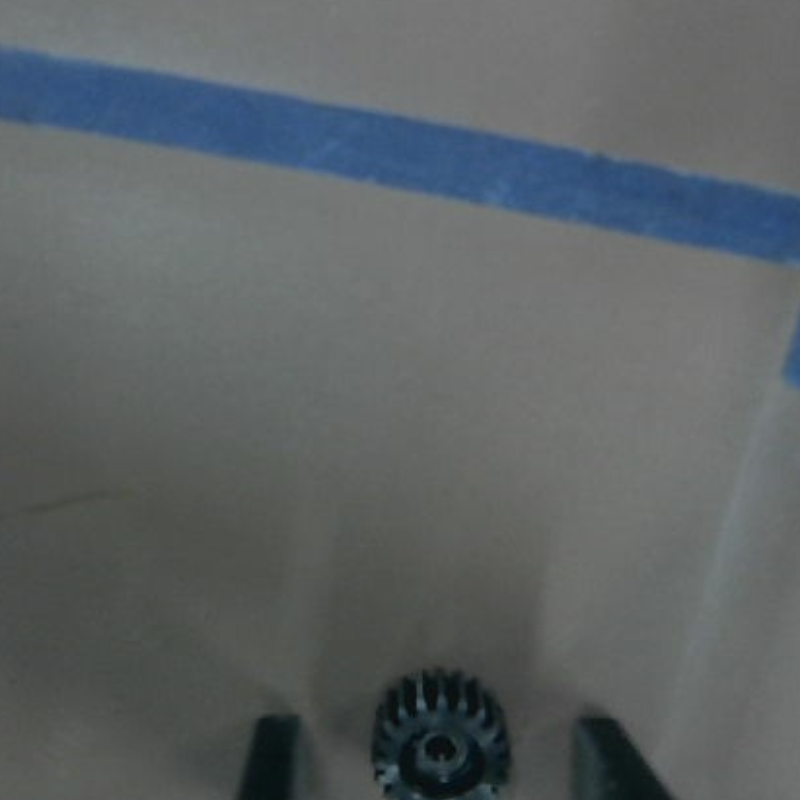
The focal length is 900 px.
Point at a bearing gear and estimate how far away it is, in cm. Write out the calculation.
Location: (440, 730)
Edges: (372, 745), (507, 745)
Size in pixels = 507 - 372 = 135 px
Physical size: about 2.2 cm
Distance from the camera = focal length * physical size / size in pixels = 900 * 2.2 / 135 = 14.7 cm
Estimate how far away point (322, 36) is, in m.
0.13
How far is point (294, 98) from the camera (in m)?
0.13
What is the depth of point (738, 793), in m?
0.15
